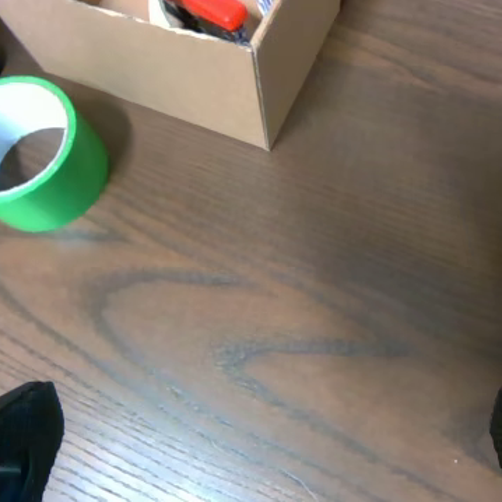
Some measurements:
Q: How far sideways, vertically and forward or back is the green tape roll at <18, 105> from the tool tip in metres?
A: left: 0.174 metres, up: 0.033 metres, forward: 0.243 metres
